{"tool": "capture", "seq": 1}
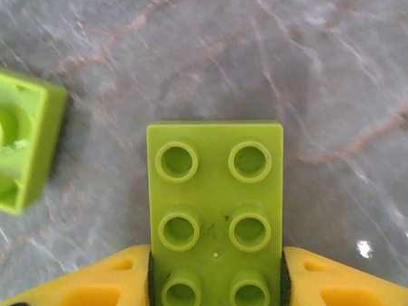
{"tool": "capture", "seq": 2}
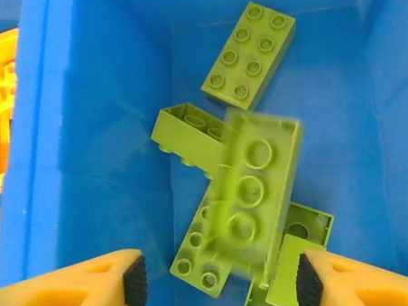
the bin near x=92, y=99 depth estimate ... 14.1 cm.
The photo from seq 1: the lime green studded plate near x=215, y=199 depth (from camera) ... 8.3 cm.
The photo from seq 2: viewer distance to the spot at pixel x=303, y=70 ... 21.5 cm.
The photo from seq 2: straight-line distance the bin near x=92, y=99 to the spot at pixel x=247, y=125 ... 6.6 cm.
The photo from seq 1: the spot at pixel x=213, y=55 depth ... 8.8 cm.
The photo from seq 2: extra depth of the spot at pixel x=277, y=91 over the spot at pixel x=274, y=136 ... 6.6 cm.
